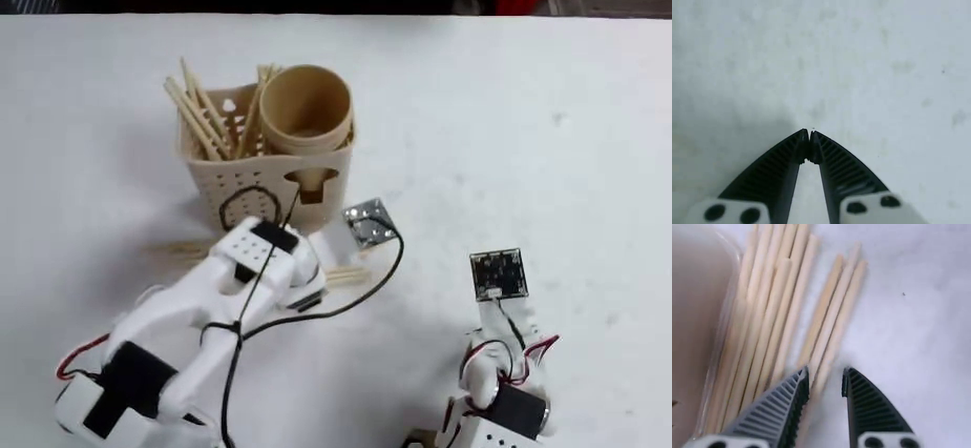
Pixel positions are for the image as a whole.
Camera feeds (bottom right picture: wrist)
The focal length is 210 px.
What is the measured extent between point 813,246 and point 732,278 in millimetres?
47

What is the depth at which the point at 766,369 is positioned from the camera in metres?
0.130

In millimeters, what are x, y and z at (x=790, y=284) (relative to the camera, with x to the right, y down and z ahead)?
(-17, -28, 113)

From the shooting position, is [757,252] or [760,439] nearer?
[760,439]

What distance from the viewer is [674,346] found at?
0.288 feet

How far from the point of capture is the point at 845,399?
133 mm

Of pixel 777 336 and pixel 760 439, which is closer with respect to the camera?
pixel 760 439

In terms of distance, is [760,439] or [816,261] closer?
[760,439]

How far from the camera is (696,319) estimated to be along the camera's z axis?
0.319 feet

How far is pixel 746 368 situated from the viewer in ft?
0.423

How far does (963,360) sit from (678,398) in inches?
6.05

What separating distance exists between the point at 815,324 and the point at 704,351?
63 mm

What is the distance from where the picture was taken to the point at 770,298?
0.374 feet

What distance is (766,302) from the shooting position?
115mm

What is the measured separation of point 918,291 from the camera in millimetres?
112

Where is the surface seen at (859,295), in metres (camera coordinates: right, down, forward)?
(0.021, -0.023, 0.116)

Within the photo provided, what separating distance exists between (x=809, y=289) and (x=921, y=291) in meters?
0.060
